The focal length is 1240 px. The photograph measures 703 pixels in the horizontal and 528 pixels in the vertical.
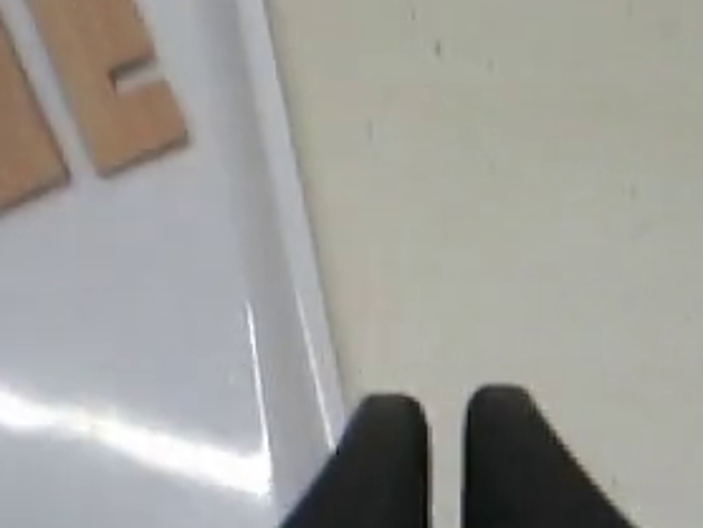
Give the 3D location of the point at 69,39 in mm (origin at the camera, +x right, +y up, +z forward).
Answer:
(-77, 61, 339)

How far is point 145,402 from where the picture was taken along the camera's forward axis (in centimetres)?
31.3

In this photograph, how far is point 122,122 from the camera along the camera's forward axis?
331 millimetres

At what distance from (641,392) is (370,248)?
7.7cm

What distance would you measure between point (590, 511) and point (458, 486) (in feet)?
0.703

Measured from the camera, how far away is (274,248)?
0.319m

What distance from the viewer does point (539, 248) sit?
0.319 metres

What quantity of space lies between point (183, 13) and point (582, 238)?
0.125 m

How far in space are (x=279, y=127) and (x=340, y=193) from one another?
0.076 ft

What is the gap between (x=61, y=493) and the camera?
1.010ft

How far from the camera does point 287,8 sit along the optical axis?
34.2cm

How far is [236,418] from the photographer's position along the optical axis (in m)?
0.311

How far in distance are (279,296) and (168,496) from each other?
0.181 ft

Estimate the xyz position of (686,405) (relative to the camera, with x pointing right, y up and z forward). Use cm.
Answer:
(8.2, -3.5, 30.6)

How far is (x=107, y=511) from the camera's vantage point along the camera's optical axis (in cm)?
30.6

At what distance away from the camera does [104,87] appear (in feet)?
1.098

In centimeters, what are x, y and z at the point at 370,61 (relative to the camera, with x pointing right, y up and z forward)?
(0.5, 5.5, 33.6)

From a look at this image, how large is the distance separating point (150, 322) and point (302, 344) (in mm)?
40
